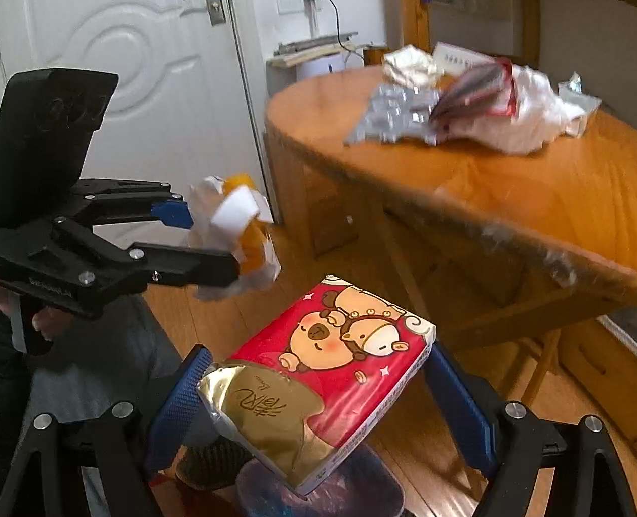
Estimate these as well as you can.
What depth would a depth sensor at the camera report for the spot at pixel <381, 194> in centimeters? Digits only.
15.4
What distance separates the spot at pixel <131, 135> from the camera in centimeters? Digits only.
89.1
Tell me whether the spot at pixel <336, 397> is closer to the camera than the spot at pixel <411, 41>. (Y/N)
Y.
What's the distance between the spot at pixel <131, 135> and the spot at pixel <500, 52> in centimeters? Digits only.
223.3
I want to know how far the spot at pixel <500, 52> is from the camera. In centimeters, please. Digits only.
149.4
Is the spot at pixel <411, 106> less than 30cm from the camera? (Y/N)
Y.
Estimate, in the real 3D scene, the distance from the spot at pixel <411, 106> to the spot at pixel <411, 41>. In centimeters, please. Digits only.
123.5
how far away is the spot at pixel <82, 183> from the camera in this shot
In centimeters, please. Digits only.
14.8
